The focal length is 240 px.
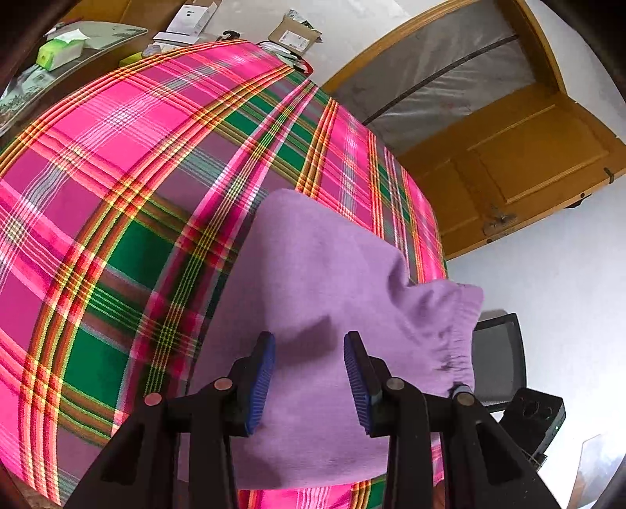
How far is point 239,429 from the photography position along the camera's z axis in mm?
63

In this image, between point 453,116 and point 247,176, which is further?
point 453,116

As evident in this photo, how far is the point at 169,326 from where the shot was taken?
128mm

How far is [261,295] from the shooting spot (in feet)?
0.432

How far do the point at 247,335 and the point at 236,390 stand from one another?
0.051m

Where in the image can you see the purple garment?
[313,274]

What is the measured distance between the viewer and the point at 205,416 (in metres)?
0.060

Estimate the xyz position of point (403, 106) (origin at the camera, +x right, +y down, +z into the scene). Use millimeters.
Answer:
(642, -1156, 1263)

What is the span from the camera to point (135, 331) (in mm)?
113

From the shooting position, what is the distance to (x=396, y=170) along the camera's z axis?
21.85 inches

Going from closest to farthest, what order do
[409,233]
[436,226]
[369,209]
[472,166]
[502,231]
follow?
[369,209] → [409,233] → [436,226] → [502,231] → [472,166]

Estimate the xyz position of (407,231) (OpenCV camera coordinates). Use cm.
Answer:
(19.1, -8.6, 44.0)

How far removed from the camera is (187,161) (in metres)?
0.172

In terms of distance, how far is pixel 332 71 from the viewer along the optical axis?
3.038 ft

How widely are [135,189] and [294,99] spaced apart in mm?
342

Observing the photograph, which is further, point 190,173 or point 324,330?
point 190,173

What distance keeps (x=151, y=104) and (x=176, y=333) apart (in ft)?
0.735

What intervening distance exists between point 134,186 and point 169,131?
7.4 centimetres
